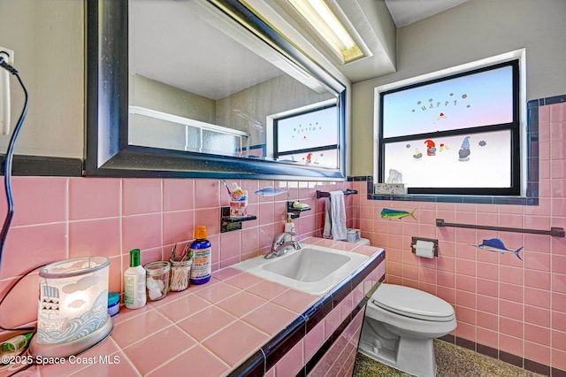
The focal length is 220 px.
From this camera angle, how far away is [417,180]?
6.06ft

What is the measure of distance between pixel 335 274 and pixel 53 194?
891mm

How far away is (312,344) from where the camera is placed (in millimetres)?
615

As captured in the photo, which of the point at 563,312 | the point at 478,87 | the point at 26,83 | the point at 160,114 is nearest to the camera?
the point at 26,83

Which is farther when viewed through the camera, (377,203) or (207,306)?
(377,203)

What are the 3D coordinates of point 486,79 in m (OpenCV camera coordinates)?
(1.48, -0.79, 1.60)

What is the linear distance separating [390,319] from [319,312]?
97 centimetres

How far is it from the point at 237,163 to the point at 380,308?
125 cm

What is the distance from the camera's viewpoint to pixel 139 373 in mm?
401

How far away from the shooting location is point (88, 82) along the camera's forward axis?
58 cm

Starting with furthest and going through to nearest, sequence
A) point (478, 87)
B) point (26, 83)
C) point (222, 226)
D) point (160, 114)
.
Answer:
point (478, 87), point (222, 226), point (160, 114), point (26, 83)

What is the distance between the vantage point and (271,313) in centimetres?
60

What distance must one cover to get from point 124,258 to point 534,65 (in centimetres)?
233

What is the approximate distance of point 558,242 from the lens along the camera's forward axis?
50.7 inches

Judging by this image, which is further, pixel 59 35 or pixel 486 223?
pixel 486 223

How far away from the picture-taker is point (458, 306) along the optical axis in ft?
5.19

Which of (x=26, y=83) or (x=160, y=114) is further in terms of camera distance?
(x=160, y=114)

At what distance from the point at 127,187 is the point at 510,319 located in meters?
2.23

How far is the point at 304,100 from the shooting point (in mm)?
1534

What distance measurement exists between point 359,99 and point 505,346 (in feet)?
6.76

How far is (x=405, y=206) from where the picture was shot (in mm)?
1778

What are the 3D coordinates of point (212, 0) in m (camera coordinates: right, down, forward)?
(-0.28, -0.75, 0.88)

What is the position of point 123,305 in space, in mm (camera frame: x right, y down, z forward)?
(-455, 334, 628)
